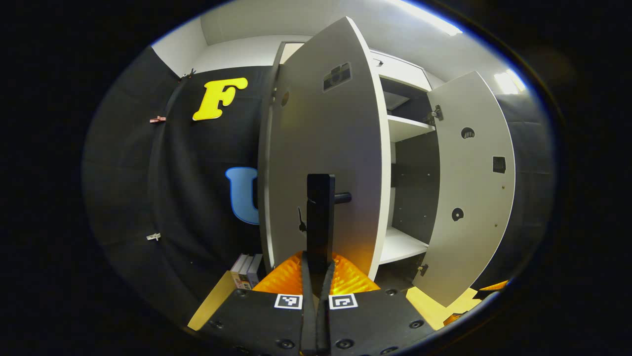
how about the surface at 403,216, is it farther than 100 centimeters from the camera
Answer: No.
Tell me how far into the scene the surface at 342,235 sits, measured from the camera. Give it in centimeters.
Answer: 15.1 centimeters.
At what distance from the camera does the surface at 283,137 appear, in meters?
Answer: 0.266 meters.
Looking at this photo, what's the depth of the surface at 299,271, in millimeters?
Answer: 98 millimeters.
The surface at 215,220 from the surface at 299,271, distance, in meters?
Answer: 0.770 meters.
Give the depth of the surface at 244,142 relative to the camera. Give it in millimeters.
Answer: 684 millimeters.
